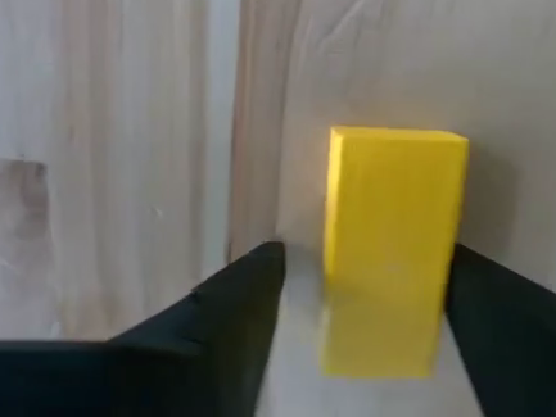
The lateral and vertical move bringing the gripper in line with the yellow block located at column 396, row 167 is 0.3 centimetres to the right and 3.2 centimetres up.
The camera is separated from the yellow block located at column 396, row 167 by 8.0 centimetres.
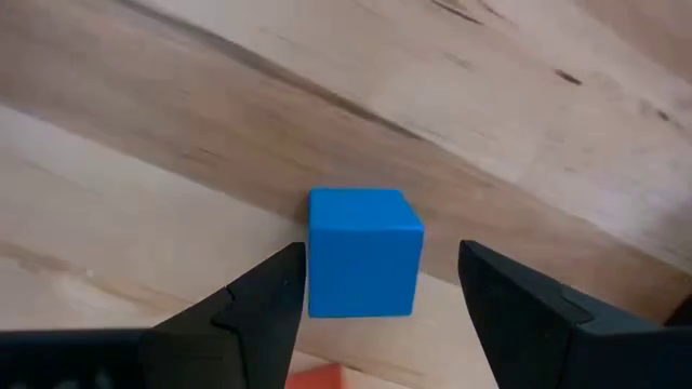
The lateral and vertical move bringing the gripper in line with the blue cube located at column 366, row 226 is 0.7 centimetres to the left and 1.7 centimetres up.
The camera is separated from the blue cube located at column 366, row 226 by 9.1 centimetres.
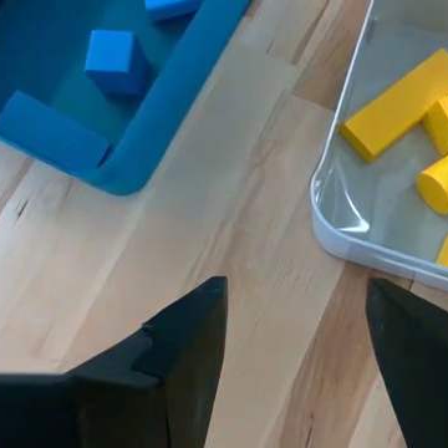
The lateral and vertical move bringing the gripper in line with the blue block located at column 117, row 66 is 10.7 centimetres to the left and 6.5 centimetres up.
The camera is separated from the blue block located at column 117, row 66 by 25.6 centimetres.
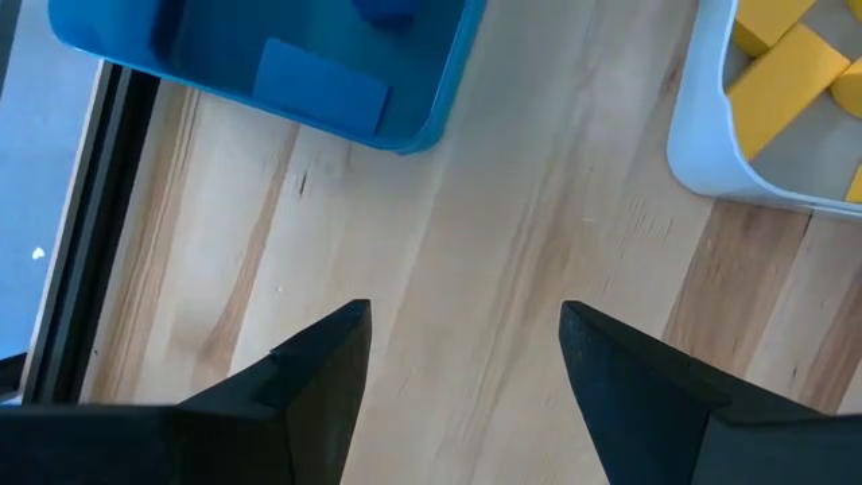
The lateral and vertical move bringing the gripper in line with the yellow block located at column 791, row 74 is 14.8 centimetres to the right and 6.2 centimetres up.
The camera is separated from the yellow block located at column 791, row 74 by 19.1 centimetres.
